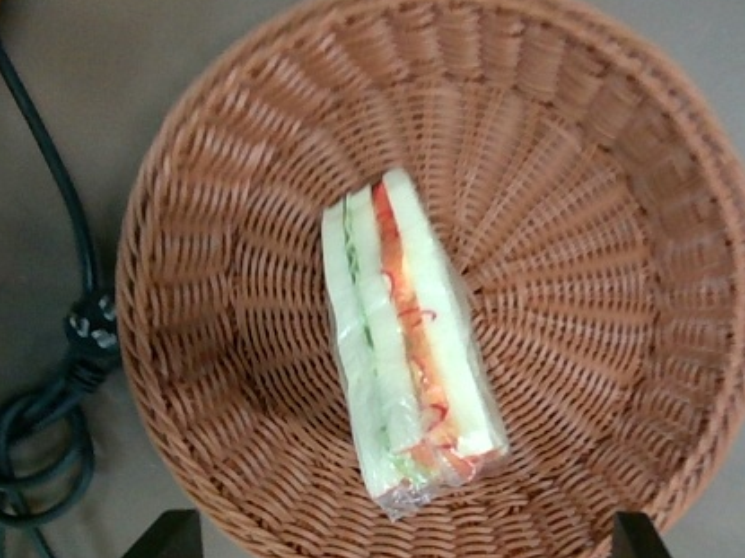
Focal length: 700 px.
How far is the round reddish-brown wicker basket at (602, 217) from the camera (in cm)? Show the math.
Real size ≈ 29.1 cm
Edges: (174, 471), (709, 115)
Size in the image = √((709 - 174)² + (471 - 115)²) = 643 px
Depth = focal length × real size / size in the image = 700 × 29.1 / 643 = 31.7 cm
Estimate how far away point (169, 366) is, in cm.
33.0
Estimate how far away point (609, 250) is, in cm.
34.9
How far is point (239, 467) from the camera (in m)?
0.342
